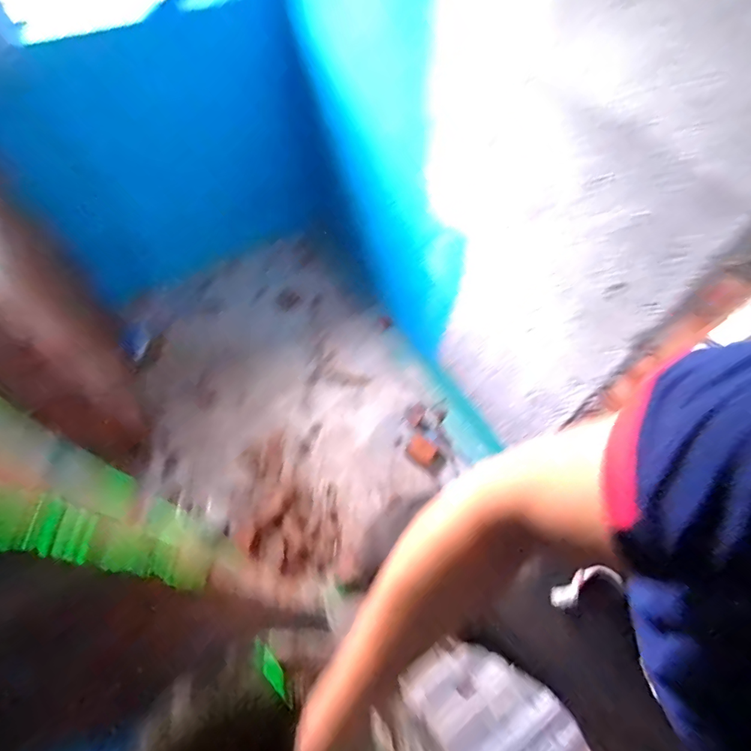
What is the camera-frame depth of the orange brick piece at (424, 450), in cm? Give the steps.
Edges: (408, 440), (435, 461)
Real size parallel to the image plane ≈ 14.1 cm
Size in pixels = √((435 − 408)² + (461 − 440)²) = 34 px
Focal length ≈ 420 px
Distance = focal length × real size / size in pixels = 420 × 14.1 / 34 = 174.2 cm
